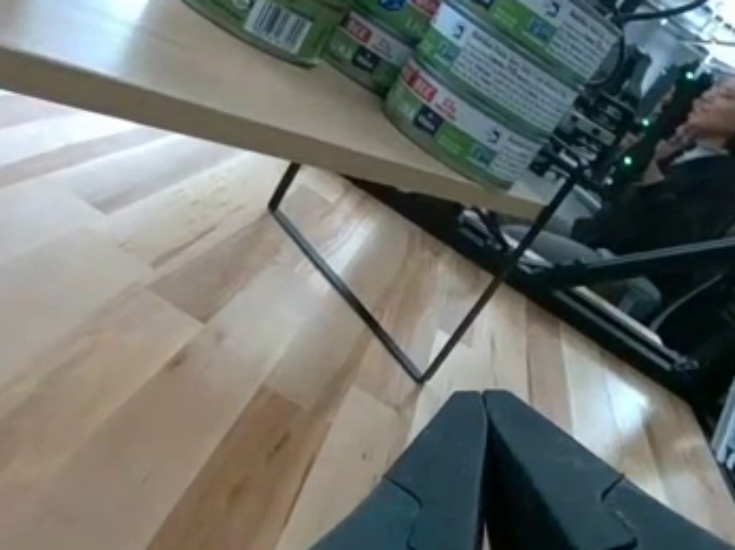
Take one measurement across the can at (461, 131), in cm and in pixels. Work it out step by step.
Physical size ≈ 7.7 cm
Endpoints: (392, 89), (525, 170)
Size in pixels = sqrt((525 - 392)^2 + (170 - 89)^2) = 156 px
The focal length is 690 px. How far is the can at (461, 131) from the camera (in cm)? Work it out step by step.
Distance from the camera = focal length * physical size / size in pixels = 690 * 7.7 / 156 = 34.1 cm
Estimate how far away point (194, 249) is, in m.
0.44
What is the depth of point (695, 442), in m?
0.69
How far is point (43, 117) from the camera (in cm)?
46.0
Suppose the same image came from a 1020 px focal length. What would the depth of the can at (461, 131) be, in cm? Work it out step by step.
Distance from the camera = focal length * physical size / size in pixels = 1020 * 7.7 / 156 = 50.3 cm
